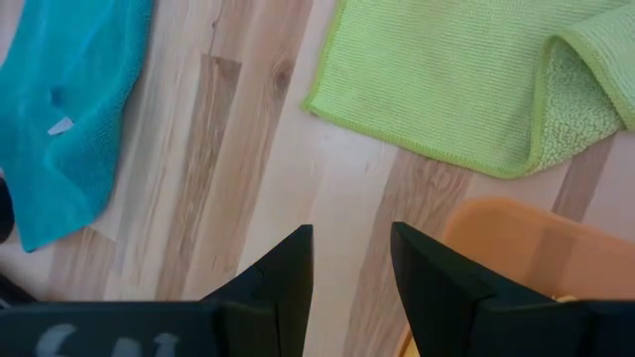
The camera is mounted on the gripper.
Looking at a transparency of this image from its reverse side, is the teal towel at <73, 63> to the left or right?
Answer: right
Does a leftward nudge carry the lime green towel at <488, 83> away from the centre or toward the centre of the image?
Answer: toward the centre
